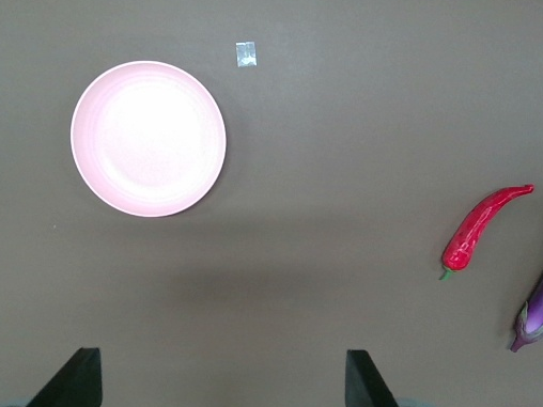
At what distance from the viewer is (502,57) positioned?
55.5 centimetres

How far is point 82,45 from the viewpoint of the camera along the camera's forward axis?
0.518m

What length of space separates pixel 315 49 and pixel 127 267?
39.1 cm

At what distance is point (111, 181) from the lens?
1.765 feet

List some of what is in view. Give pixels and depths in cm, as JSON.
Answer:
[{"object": "pink plate", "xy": [149, 139], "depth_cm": 53.7}]

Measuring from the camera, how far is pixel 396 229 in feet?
1.930

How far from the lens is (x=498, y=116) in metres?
0.569

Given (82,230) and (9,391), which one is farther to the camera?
(9,391)

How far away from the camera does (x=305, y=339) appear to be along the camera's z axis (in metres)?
0.610

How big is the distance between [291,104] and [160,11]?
0.669 feet

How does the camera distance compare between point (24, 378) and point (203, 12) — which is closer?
point (203, 12)

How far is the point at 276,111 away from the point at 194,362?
0.381 metres

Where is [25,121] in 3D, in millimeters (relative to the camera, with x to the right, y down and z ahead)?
(-327, -109, 530)

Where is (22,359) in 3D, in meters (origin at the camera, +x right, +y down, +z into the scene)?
(-0.367, 0.230, 0.590)

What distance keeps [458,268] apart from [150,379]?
47.0 centimetres

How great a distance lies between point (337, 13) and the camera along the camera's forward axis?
53.2 centimetres

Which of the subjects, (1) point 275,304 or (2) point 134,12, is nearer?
(2) point 134,12

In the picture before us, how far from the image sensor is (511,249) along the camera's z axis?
0.605 m
